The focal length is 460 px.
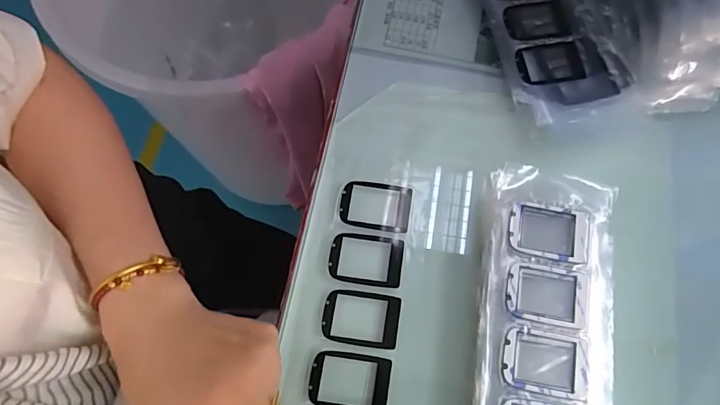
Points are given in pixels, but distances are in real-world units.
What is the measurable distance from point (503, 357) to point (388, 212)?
0.418ft

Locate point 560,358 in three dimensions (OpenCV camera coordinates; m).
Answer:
(0.120, 0.094, 0.264)

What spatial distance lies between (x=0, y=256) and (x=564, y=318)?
11.72 inches

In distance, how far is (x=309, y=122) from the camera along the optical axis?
0.643 m

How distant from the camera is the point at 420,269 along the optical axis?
1.048 feet

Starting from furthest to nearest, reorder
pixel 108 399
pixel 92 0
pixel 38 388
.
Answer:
pixel 92 0, pixel 108 399, pixel 38 388

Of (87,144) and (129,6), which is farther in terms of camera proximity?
(129,6)

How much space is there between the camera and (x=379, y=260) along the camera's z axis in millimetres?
326

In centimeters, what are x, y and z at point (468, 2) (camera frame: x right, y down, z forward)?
(9.6, -17.3, 40.7)

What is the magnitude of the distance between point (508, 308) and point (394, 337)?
0.078 metres

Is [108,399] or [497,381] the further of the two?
[108,399]

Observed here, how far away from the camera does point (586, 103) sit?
34.6 cm

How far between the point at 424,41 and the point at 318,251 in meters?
0.202

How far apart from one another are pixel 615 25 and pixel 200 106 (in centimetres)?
50.4

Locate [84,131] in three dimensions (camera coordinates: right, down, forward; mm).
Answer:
(-188, -47, 337)

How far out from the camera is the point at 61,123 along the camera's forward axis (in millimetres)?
332

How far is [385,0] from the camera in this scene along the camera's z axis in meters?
0.406

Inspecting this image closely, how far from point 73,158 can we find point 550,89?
1.116 ft

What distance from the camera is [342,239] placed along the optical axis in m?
0.332

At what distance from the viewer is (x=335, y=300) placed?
1.036 ft

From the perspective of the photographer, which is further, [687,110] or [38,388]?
[687,110]

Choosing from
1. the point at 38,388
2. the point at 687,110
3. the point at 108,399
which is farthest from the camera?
the point at 687,110

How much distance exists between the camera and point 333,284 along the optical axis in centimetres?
32.0
